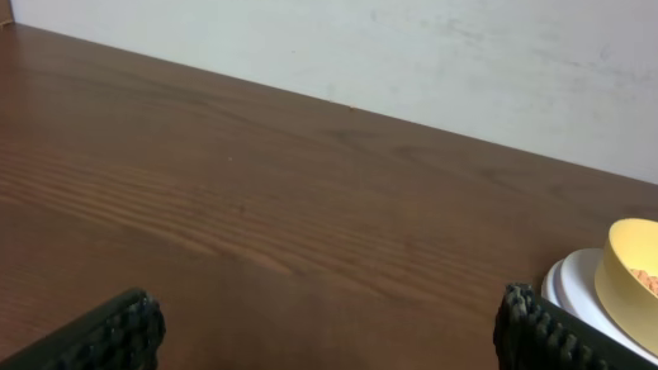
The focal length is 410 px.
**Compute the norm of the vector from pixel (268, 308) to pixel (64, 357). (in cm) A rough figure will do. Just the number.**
23

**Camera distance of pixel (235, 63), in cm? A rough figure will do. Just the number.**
60

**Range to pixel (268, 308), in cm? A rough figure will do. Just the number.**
29

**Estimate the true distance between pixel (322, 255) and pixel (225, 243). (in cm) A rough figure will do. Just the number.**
8

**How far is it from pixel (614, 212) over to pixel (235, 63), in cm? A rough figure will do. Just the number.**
55

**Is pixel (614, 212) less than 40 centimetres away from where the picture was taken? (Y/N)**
N.

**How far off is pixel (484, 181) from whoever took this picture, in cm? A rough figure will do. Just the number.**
50

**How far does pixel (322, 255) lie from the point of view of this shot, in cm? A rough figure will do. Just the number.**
34

